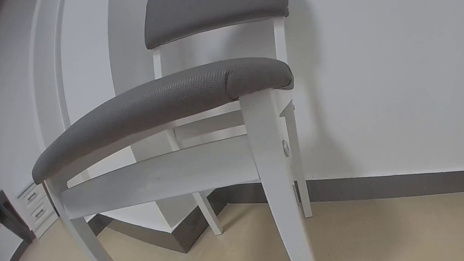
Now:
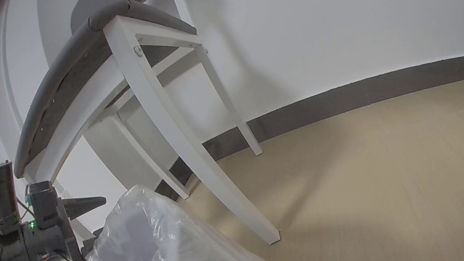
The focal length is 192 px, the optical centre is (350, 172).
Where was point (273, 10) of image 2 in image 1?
[366, 86]
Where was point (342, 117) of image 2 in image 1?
[398, 203]
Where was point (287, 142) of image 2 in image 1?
[340, 213]
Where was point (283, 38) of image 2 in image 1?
[367, 115]
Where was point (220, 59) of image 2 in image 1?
[298, 113]
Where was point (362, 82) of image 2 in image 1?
[425, 174]
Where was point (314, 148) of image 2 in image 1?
[371, 232]
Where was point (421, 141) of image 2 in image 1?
out of view
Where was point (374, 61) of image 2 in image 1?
[440, 158]
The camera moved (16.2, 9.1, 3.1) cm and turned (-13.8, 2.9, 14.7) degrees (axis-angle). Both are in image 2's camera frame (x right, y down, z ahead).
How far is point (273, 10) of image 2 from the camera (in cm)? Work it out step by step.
In image 1: (366, 86)
Lens distortion: too large to triangulate
Depth: about 42.1 cm
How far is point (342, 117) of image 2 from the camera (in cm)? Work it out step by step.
In image 1: (398, 203)
Lens distortion: small
Without the rotation = (398, 203) rotated by (13.8, -2.9, -14.7) degrees = (388, 145)
Parallax in x = 388 - 342 = 46 px
Pixels from centre = 388 - 350 = 38 px
Depth = (focal length * move right - pixels from centre * move ahead) / parallax = (192 * 16.2 - 38 * 3.1) / 46 = (3110.4 - 117.8) / 46 = 2992.6 / 46 = 65.1 cm
